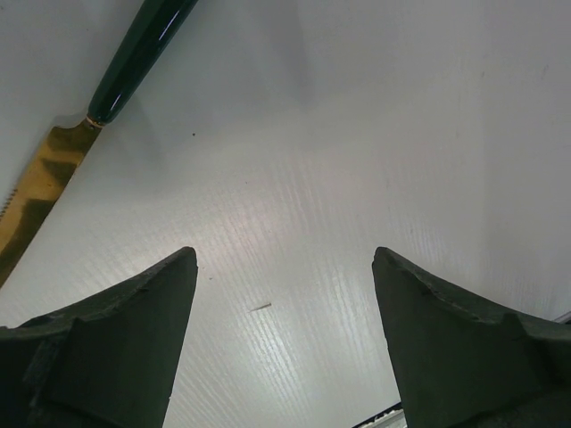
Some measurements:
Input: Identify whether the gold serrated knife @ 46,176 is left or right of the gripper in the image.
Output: Left
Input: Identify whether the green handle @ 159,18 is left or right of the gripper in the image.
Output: Left
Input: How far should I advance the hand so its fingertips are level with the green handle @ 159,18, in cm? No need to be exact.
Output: 6 cm
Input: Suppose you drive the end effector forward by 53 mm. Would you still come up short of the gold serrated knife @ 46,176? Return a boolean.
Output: False
